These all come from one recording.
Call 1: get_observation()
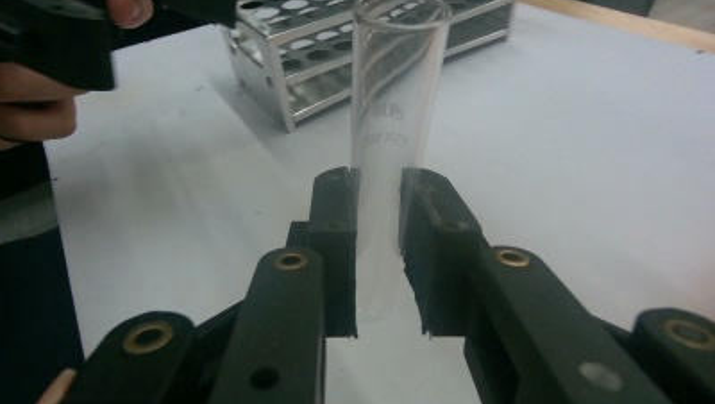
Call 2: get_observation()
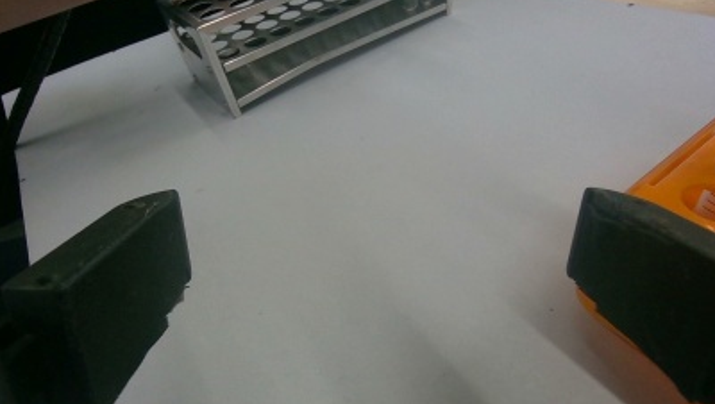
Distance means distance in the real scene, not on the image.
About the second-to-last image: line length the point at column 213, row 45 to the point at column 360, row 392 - 39.2 cm.
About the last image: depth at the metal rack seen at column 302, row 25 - 31.5 cm.
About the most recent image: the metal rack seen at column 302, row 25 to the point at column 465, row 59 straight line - 13.6 cm.
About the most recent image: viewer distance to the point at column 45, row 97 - 39.9 cm.
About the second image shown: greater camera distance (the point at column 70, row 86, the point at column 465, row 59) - The point at column 70, row 86.
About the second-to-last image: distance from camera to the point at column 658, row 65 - 32.9 cm.
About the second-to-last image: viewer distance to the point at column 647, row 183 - 23.3 cm.
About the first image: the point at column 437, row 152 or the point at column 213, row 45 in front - The point at column 437, row 152.
